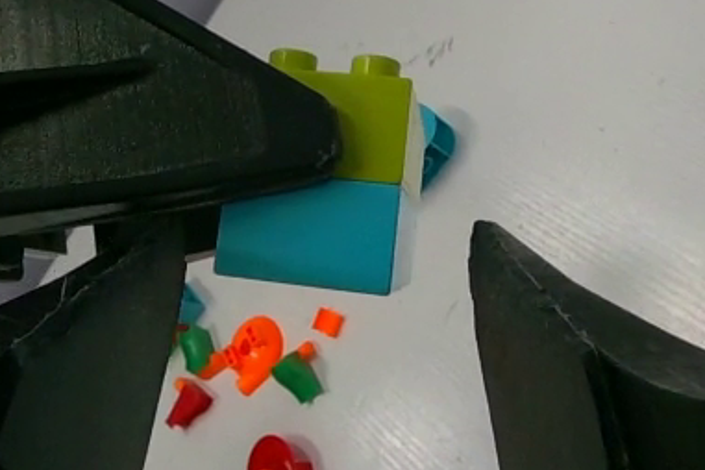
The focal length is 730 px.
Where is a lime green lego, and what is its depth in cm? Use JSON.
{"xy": [374, 100], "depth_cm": 12.9}
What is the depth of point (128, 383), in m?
0.113
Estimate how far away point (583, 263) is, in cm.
42.0
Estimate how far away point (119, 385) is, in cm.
10.9
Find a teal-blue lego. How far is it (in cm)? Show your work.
Pixel: (337, 234)
Edges: (220, 218), (405, 242)
Size in the image = √((405 − 220)² + (242 − 218)²) = 187 px
Actual size ≈ 3.3 cm
Distance = focal length × actual size ÷ size in the image = 730 × 3.3 ÷ 187 = 12.9 cm
